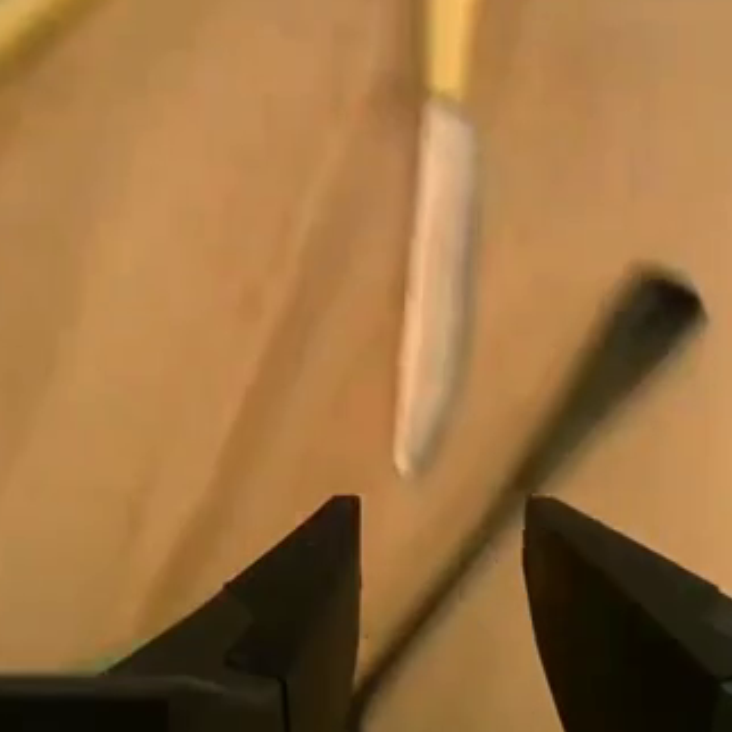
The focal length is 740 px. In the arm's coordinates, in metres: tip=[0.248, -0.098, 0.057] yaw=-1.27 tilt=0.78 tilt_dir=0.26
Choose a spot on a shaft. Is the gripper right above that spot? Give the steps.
Shaft: at (392, 655)
Where the gripper would land: (388, 609)
Offset right in the image ≈ 0.000 m
Offset up in the image ≈ -0.010 m
Image right, in the arm's axes = (cos(yaw), sin(yaw)) = (cos(-1.27), sin(-1.27)) = (0.296, -0.955)
Image up, in the arm's axes = (-sin(yaw), cos(yaw)) = (0.955, 0.296)
Move = offset right × image right + offset up × image up = 0.000 × (0.296, -0.955) + (-0.010) × (0.955, 0.296) = (-0.010, -0.003) m
New position = tip + move = (0.248, -0.098) + (-0.010, -0.003) = (0.238, -0.101) m
Length of the move = √((-0.010)² + (-0.003)²) = 0.010 m
Lined up (within 0.02 m)? 0.010 < 0.02, so yes
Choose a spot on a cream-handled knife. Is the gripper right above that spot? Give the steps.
Cream-handled knife: at (430, 283)
Where the gripper would land: (388, 609)
Offset right in the image ≈ 0.013 m
Offset up in the image ≈ 0.090 m
Image right, in the arm's axes = (cos(yaw), sin(yaw)) = (cos(-1.27), sin(-1.27)) = (0.296, -0.955)
Image up, in the arm's axes = (-sin(yaw), cos(yaw)) = (0.955, 0.296)
Move = offset right × image right + offset up × image up = 0.013 × (0.296, -0.955) + 0.090 × (0.955, 0.296) = (0.090, 0.014) m
New position = tip + move = (0.248, -0.098) + (0.090, 0.014) = (0.338, -0.084) m
Length of the move = √(0.090² + 0.014²) = 0.091 m
Lined up (within 0.02 m)? 0.091 ≥ 0.02, so no
